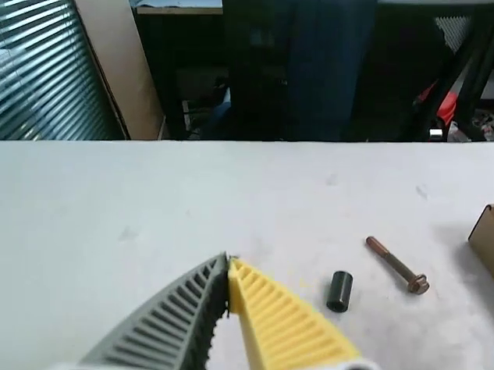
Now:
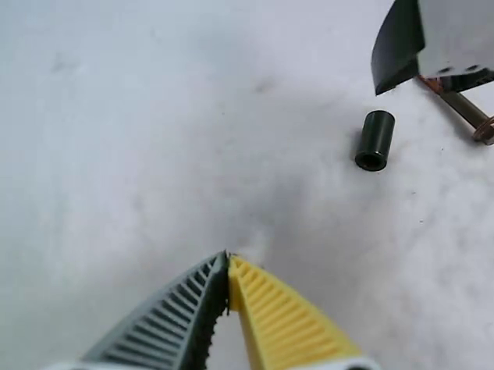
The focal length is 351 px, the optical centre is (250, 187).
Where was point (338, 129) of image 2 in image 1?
[314, 283]
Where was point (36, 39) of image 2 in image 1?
[103, 217]
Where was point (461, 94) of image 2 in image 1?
[398, 257]
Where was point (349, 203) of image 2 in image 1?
hidden
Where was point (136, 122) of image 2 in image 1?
[174, 278]
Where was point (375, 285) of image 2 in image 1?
out of view
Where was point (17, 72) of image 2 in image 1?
[89, 241]
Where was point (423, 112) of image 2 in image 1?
[372, 271]
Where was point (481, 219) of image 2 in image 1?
[417, 349]
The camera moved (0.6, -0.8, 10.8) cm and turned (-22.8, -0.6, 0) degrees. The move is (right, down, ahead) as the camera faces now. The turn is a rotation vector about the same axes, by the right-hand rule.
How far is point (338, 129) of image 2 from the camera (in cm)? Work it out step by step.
Same point in image 1: (314, 283)
Lens distortion: small
Corrected for the turn = (314, 283) rotated by (22.8, 0.6, 0) degrees = (316, 141)
Parallax in x = 316 - 338 = -22 px
Pixels from centre = 316 - 250 = 66 px
Depth = (focal length * move right - pixels from centre * move ahead) / parallax = (351 * 0.6 - 66 * 10.8) / (-22) = (210.6 - 712.8) / (-22) = -502.2 / (-22) = 22.8 cm
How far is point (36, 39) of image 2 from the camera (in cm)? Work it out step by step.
Same point in image 1: (103, 217)
Lens distortion: small
Corrected for the turn = (103, 217) rotated by (22.8, 0.6, 0) degrees = (101, 74)
Parallax in x = 101 - 36 = 65 px
Pixels from centre = 101 - 250 = -149 px
Depth = (focal length * move right - pixels from centre * move ahead) / parallax = (351 * 0.6 - (-149) * 10.8) / 65 = (210.6 - (-1609.2)) / 65 = 1819.8 / 65 = 28.0 cm
